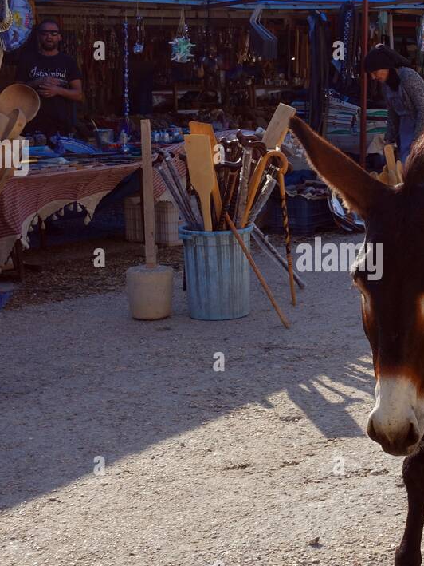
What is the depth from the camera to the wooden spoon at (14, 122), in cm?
753.5
